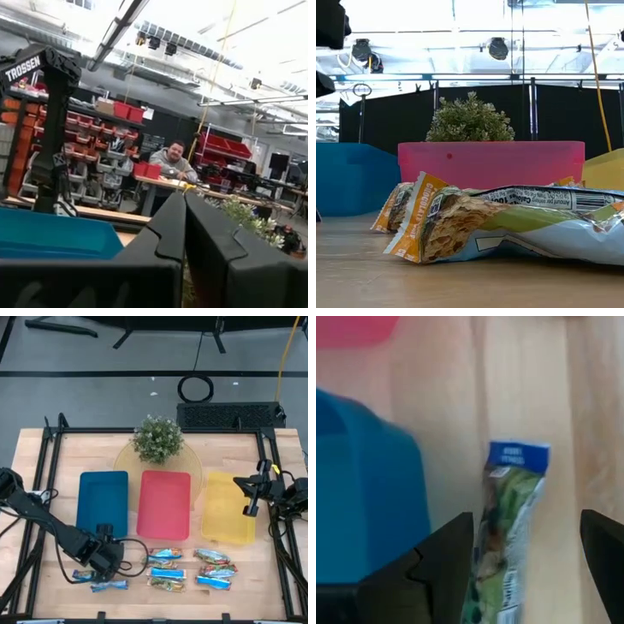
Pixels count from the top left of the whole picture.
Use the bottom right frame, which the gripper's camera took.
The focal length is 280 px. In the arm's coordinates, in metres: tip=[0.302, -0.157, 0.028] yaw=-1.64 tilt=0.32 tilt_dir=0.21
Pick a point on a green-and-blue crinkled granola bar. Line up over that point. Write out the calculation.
Green-and-blue crinkled granola bar: at (507, 512)
Going straight down, the gripper lands at: (525, 511)
Gap right in the picture ≈ -0.008 m
Gap up in the picture ≈ -0.001 m
Picture right, in the arm's axes = (cos(yaw), sin(yaw)) = (cos(-1.64), sin(-1.64)) = (-0.069, -0.998)
Picture up, in the arm's axes = (-sin(yaw), cos(yaw)) = (0.998, -0.069)
Move = gap right · picture right + gap up · picture up = -0.008 · (-0.069, -0.998) + (-0.001) · (0.998, -0.069) = (0.000, 0.008) m
Goal = tip + move = (0.302, -0.157) + (0.000, 0.008) = (0.302, -0.149) m
Distance to move = √(0.000² + 0.008²) = 0.008 m
Lined up already (within 0.02 m)? 0.008 < 0.02, so yes
